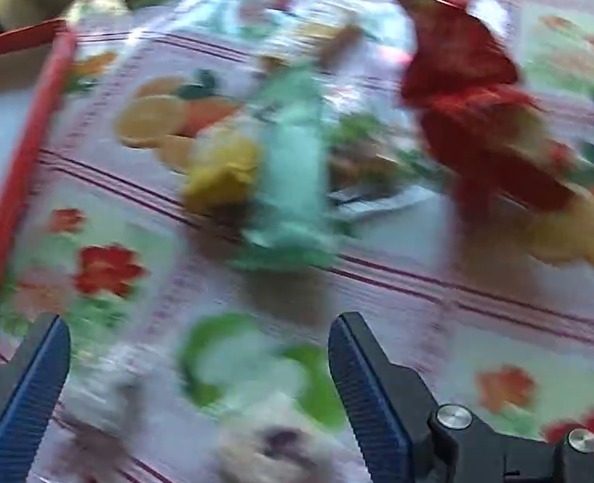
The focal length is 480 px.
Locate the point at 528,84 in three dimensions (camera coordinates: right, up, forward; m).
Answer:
(0.140, 0.086, 0.247)

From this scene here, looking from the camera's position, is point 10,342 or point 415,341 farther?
point 10,342

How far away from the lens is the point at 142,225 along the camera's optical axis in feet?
0.809

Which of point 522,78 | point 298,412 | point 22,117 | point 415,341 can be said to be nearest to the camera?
point 298,412

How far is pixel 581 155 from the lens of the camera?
213 mm

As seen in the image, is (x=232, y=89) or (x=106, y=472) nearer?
(x=106, y=472)

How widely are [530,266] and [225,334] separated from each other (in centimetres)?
13.8

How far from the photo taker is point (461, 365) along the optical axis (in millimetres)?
177

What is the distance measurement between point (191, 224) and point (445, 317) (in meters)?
0.135

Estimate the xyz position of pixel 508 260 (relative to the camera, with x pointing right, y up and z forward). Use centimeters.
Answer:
(9.4, -0.9, 19.6)

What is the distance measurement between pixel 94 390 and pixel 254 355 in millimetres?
79

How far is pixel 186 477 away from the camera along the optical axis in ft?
0.569

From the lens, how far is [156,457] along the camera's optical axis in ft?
0.592

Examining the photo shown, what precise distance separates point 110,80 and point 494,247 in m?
0.266

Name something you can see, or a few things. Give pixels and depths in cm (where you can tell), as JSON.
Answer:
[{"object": "yellow packet", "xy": [221, 167], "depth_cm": 22.5}, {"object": "floral fruit-print cloth", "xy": [591, 389]}, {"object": "mint-green packet", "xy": [291, 171], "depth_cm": 22.1}, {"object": "tray", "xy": [19, 171], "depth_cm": 24.2}]

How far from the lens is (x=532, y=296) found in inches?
7.24

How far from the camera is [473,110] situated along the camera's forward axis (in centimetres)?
18.2

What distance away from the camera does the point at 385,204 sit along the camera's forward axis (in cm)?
22.7
